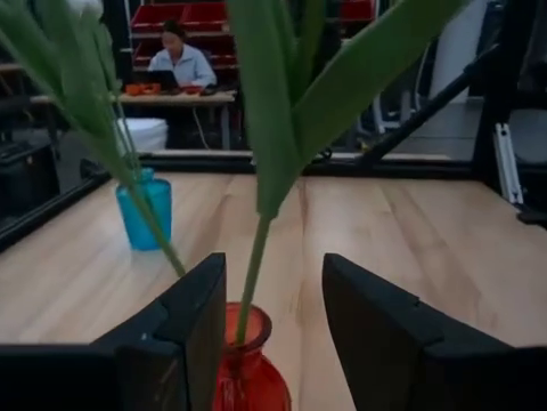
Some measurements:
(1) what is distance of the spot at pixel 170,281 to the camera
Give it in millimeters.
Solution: about 407 mm
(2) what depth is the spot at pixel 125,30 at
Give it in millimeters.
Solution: about 3485 mm
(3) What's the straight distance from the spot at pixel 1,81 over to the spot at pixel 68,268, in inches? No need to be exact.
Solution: about 139 in
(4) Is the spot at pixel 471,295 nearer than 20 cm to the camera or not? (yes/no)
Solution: no
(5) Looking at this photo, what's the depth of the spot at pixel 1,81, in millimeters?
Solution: about 3019 mm
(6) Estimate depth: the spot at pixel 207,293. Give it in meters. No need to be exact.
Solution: about 0.08 m
